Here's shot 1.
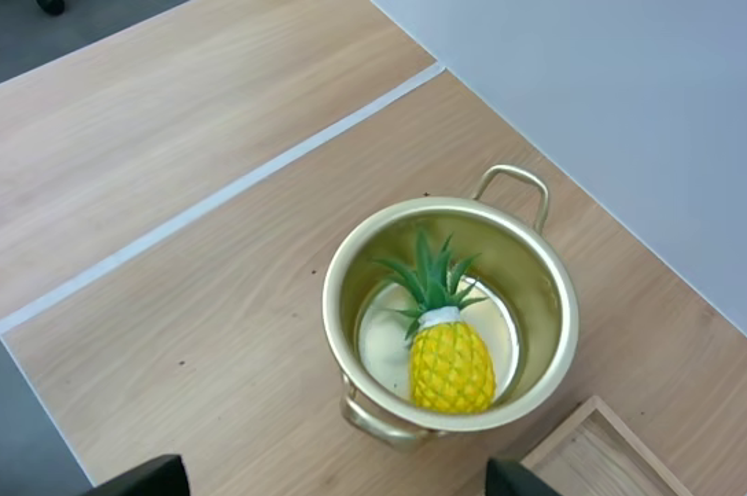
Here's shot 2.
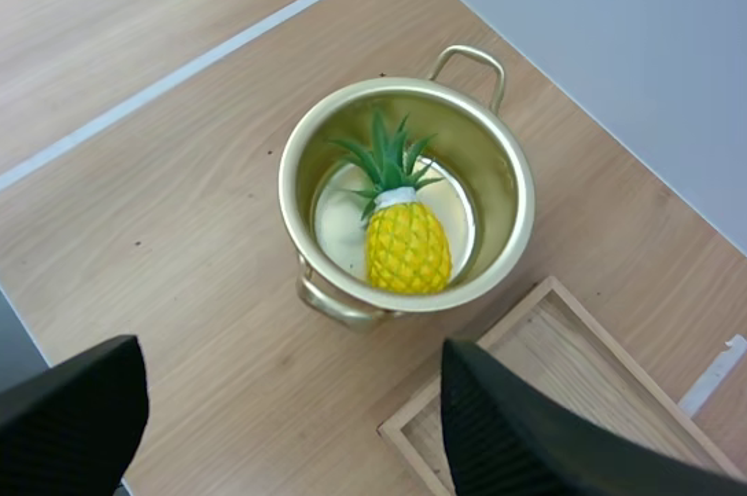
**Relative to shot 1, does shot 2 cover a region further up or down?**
down

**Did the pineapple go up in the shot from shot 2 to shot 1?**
no

